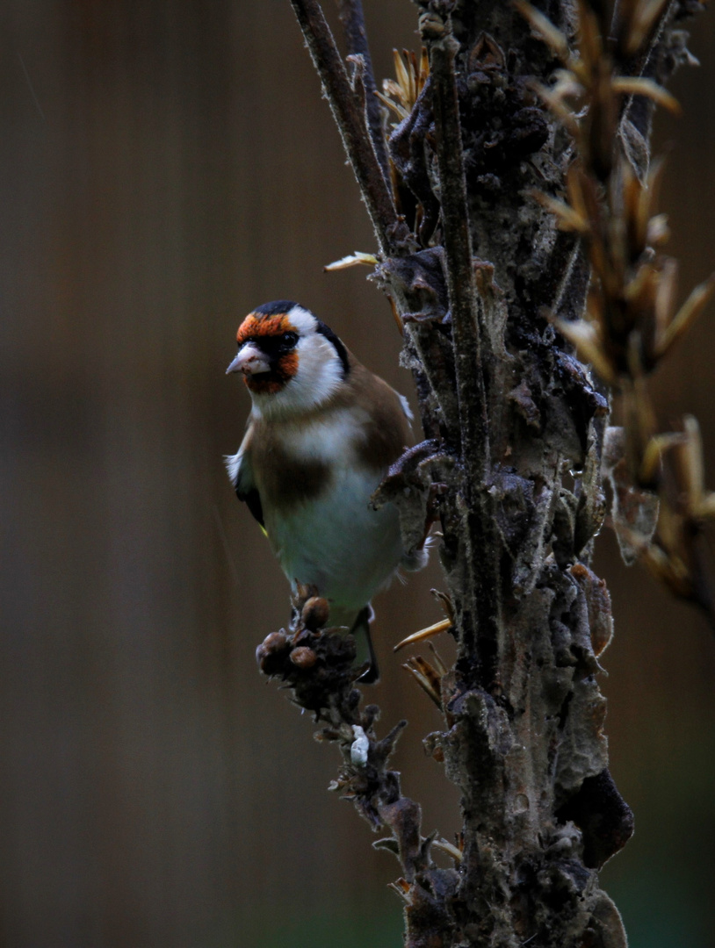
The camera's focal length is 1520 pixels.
Q1. Can you tell how far the bird is from the camera in centimeters?
A1. Looks like 39.3cm.

Q2. Does the camera see the spot at pixel (331, 436) from a shorter distance than the spot at pixel (485, 139)? Yes or no?
A2. no

Q3. Straight-line distance, the bird @ (321, 462) to the spot at pixel (331, 436) in centimeters?
A3. It's about 0.7cm.

